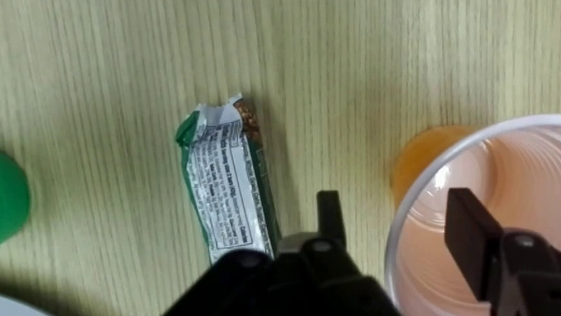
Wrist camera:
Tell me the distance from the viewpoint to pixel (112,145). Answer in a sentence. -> Seen from the camera, pixel (112,145) lies at a depth of 281 mm.
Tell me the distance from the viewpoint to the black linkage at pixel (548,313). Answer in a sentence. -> Seen from the camera, the black linkage at pixel (548,313) lies at a depth of 88 mm.
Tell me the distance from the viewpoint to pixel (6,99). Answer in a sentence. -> Seen from the camera, pixel (6,99) lies at a depth of 282 mm.
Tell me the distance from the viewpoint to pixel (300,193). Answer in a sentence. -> Seen from the camera, pixel (300,193) lies at a depth of 274 mm.
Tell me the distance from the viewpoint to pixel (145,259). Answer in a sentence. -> Seen from the camera, pixel (145,259) lies at a depth of 290 mm.
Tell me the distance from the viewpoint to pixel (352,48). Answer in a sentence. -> Seen from the camera, pixel (352,48) lies at a depth of 258 mm.
